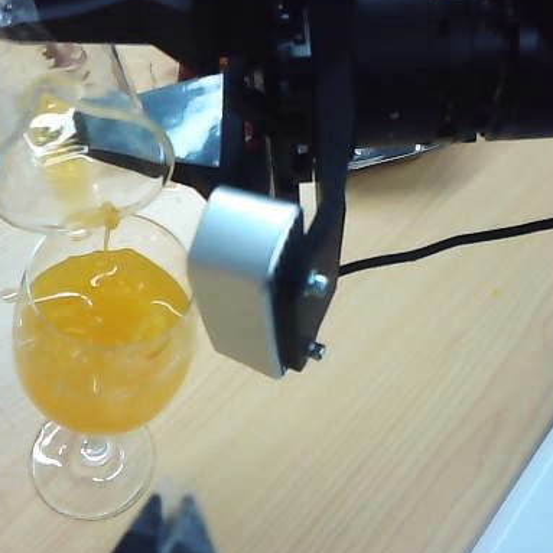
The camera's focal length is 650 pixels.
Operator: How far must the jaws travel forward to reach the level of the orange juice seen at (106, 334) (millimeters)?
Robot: Roughly 154 millimeters.
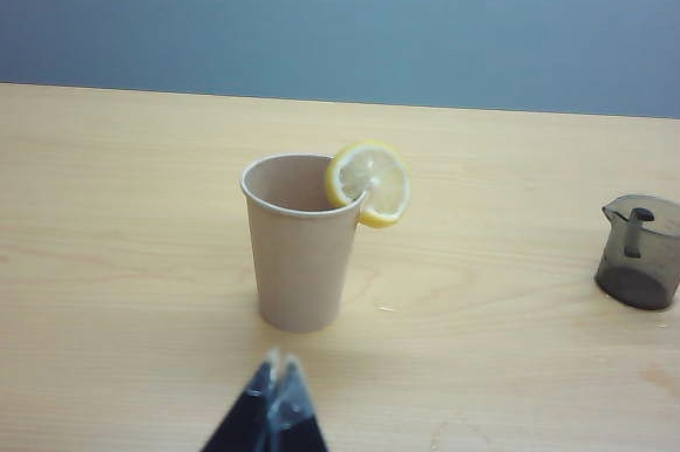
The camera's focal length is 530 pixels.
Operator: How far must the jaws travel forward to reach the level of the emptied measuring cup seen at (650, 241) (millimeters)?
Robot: Roughly 219 millimeters.
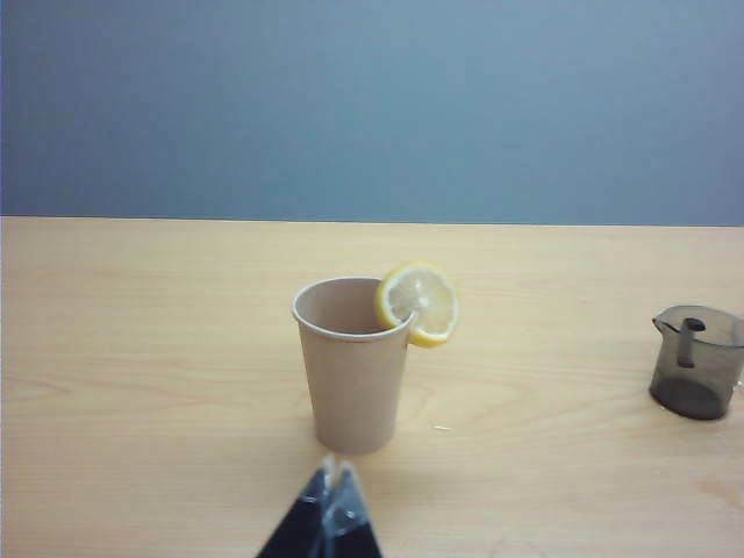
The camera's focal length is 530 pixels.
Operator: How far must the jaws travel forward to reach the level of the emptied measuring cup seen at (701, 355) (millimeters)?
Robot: Roughly 217 millimeters.
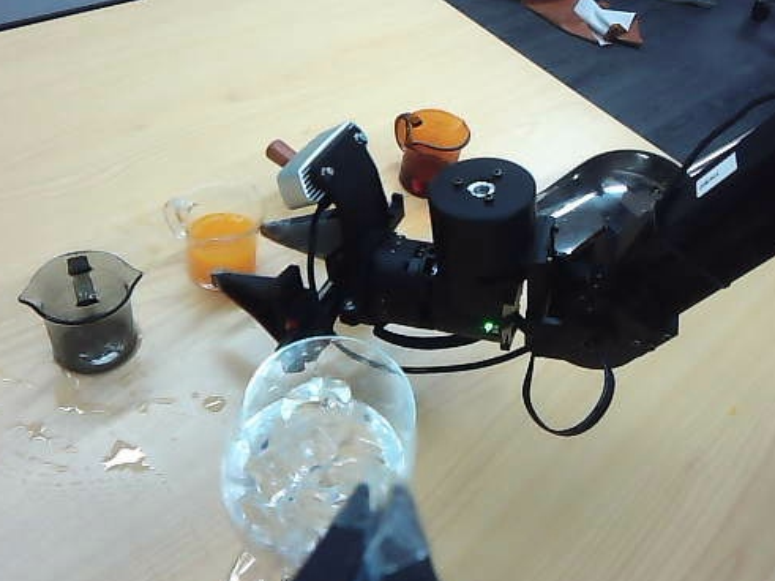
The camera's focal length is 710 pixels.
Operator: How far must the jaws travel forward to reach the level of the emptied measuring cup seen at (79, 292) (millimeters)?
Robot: Roughly 331 millimeters.
